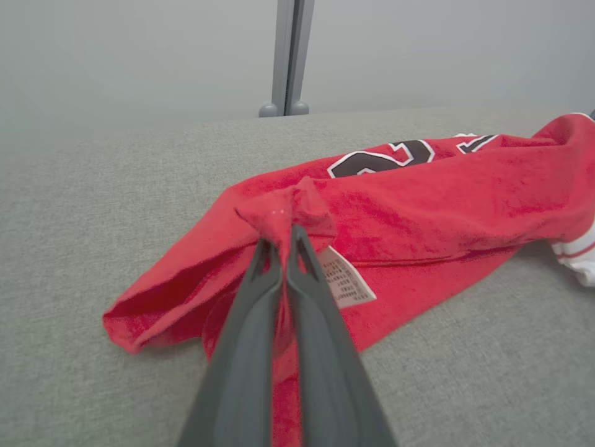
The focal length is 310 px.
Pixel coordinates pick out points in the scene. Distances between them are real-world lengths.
Prompt: need distance the point at (546,25) to the point at (406,19)
Answer in a sentence.
Response: From the point at (546,25) to the point at (406,19) it is 37.2 centimeters.

Prompt: need distance the point at (412,301) to the point at (577,347)
Answer in a sentence.
Response: From the point at (412,301) to the point at (577,347) it is 9.9 centimeters.

Prompt: need distance the point at (468,143) to the point at (333,181)
Answer in a sentence.
Response: From the point at (468,143) to the point at (333,181) it is 12.8 centimeters.

Prompt: If I'm looking through this camera, how far away is the point at (564,184)? Answer in a sentence.
Response: The point at (564,184) appears at a camera distance of 21.3 centimeters.

Prompt: Tell me the distance between the camera and the point at (333,181). Answer in a sentence.
Response: Measured from the camera, the point at (333,181) is 19.3 centimeters away.

Prompt: Compute the depth of the point at (468,143) in camera coordinates. Answer in a sentence.
Response: The camera is separated from the point at (468,143) by 24.0 centimeters.

